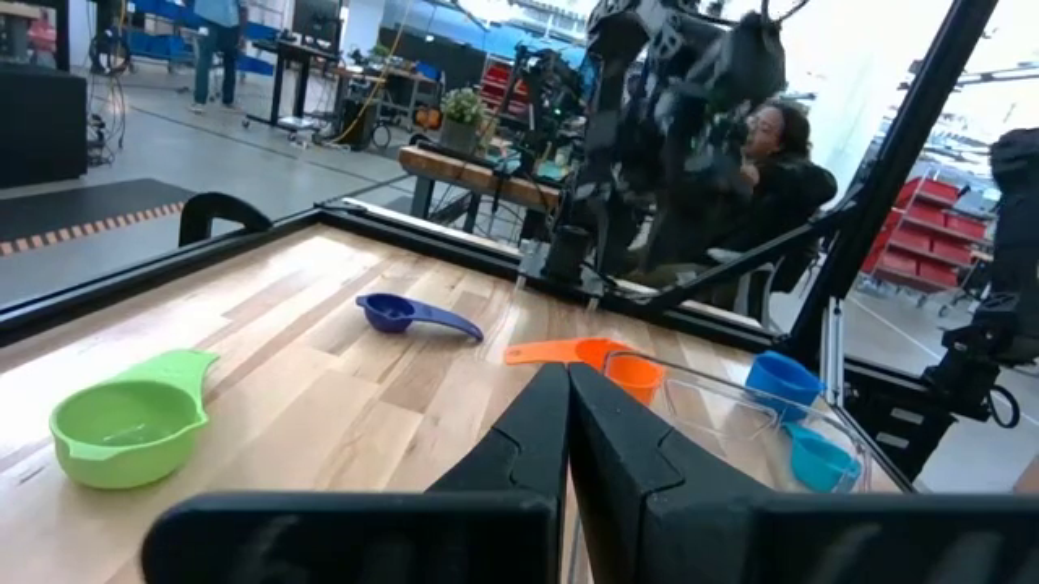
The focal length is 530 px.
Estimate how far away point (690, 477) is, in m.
0.061
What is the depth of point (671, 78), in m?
0.508
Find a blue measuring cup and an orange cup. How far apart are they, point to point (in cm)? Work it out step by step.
Blue measuring cup: pixel (395, 310), depth ≈ 54.2 cm
Orange cup: pixel (637, 373), depth ≈ 47.8 cm
Offset across the image ≈ 24.2 cm
Depth offset = 54.2 − 47.8 = 6.4 cm
Straight-line distance = √(offset across the image² + depth offset²) = √(24.2² + 6.4²) = 25.0 cm
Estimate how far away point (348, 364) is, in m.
0.451
